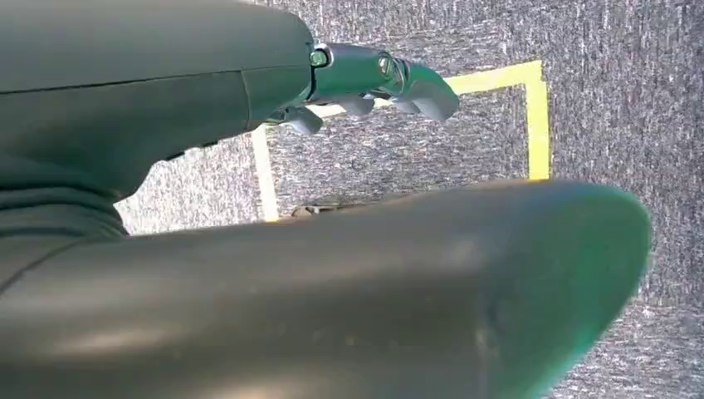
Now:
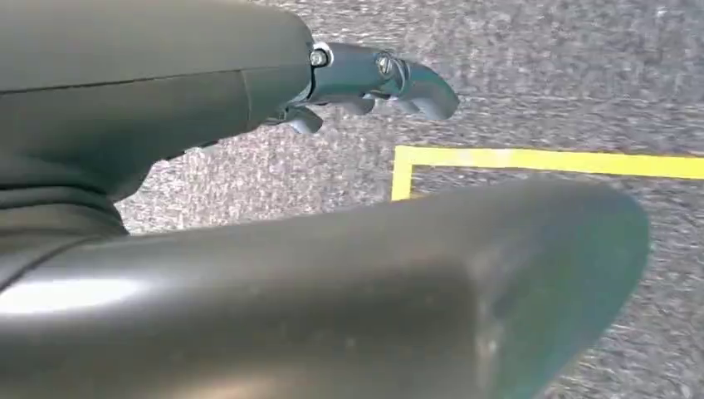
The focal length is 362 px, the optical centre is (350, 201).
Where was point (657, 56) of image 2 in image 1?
out of view
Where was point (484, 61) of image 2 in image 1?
out of view
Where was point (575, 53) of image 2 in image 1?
out of view
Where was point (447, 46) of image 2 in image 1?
out of view
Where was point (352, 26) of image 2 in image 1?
out of view
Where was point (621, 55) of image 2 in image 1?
out of view
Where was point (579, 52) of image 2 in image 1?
out of view
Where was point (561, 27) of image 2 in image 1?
out of view
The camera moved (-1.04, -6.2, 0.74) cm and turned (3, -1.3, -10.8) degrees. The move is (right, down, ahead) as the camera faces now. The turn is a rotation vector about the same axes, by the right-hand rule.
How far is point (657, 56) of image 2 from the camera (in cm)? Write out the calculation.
Same point in image 1: out of view, so can't triangulate
Depth by eye ≈ 62.1 cm
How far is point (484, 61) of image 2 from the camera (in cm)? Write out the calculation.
Same point in image 1: out of view, so can't triangulate
Depth by eye ≈ 71.3 cm
